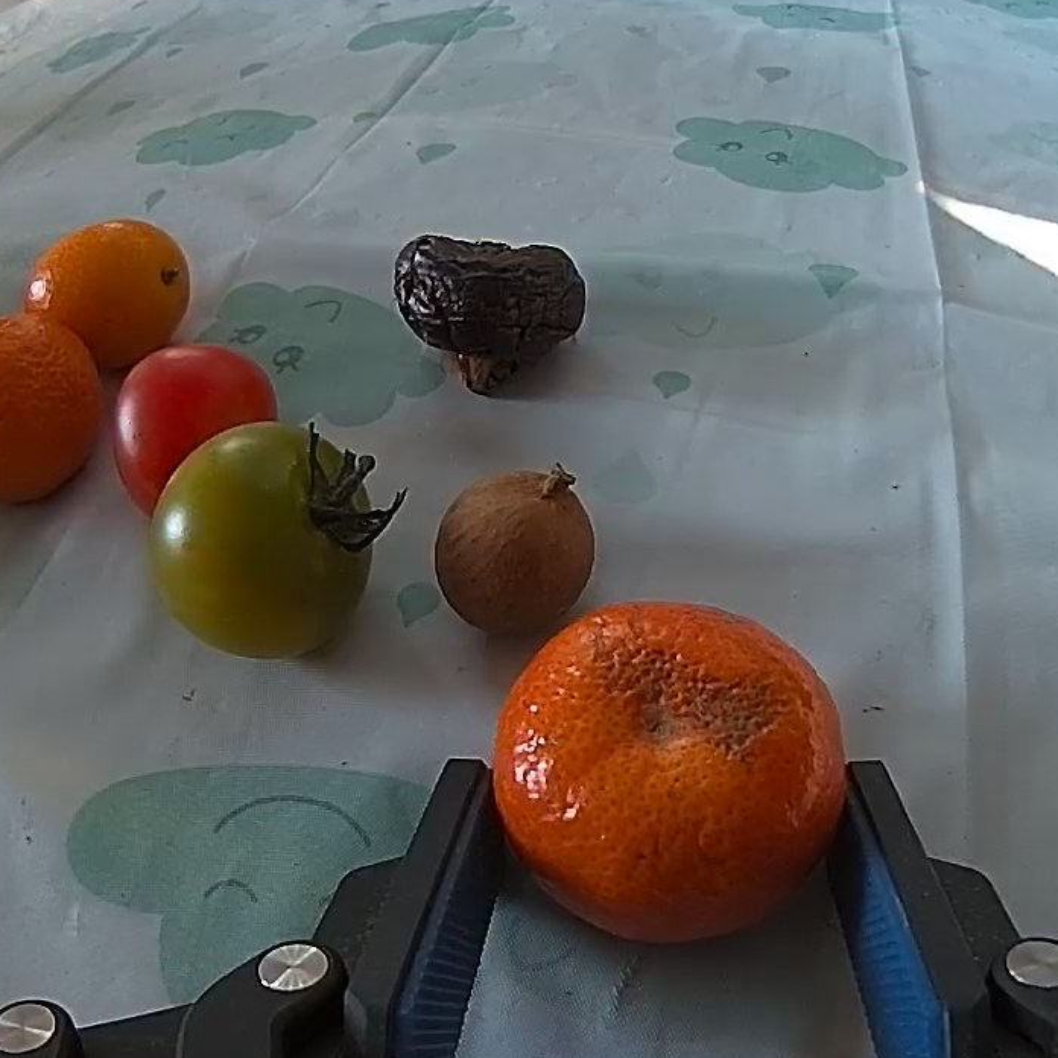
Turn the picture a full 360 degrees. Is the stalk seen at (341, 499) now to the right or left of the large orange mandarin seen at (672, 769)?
Left.
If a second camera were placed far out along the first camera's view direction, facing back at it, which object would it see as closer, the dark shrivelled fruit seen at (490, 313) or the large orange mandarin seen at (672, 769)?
The dark shrivelled fruit.
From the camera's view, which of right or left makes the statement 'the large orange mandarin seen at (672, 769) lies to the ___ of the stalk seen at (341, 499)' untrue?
Left.
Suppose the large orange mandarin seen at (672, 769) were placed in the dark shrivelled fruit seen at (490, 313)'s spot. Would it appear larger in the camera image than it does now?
No.
